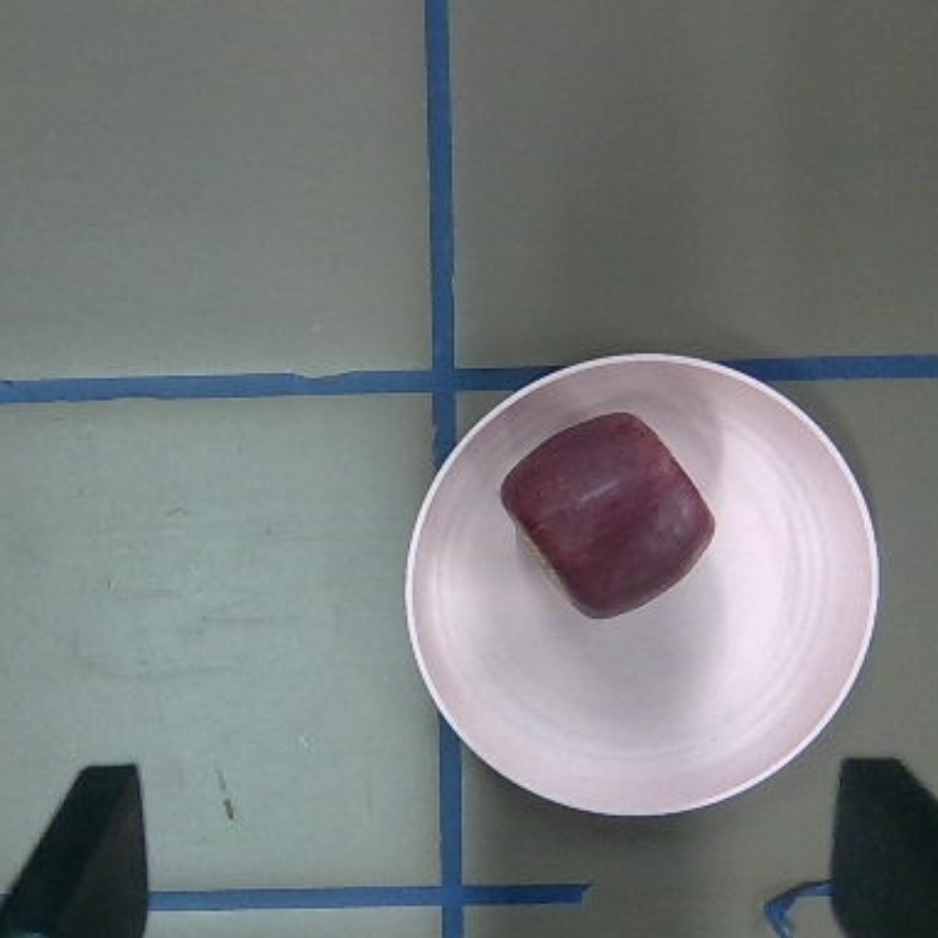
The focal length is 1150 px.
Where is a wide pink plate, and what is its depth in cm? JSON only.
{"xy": [659, 708], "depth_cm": 50.6}
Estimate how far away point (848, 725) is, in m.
0.513
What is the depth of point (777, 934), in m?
0.529
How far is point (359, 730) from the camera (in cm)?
51.7
